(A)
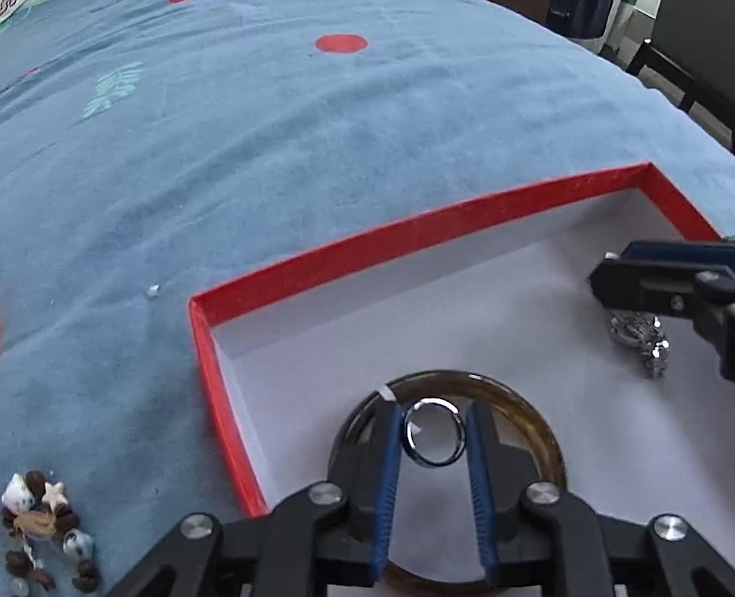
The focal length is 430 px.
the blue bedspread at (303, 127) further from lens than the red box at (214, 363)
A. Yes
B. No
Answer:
A
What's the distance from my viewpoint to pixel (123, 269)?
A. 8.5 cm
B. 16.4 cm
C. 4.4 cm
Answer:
B
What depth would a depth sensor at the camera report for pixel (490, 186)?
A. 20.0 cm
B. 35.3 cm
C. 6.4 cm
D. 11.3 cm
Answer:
A
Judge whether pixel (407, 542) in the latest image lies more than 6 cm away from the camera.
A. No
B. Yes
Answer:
B
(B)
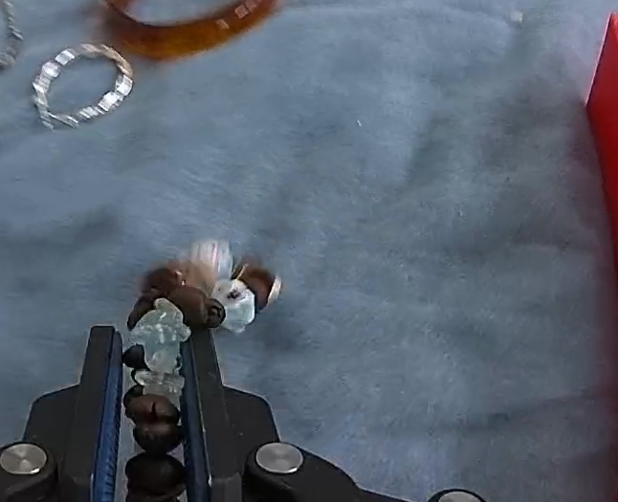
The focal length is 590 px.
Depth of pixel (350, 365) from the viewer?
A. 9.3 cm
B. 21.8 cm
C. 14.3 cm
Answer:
C
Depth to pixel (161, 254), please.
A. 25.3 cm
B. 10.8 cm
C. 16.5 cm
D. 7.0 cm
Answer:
C
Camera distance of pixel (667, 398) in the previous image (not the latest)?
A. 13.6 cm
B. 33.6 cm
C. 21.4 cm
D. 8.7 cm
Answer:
A
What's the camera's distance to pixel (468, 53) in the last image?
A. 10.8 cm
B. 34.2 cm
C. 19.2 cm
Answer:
C
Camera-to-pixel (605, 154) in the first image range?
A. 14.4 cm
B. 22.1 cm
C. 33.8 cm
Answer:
B
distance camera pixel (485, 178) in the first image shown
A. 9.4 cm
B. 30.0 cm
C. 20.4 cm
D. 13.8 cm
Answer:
C
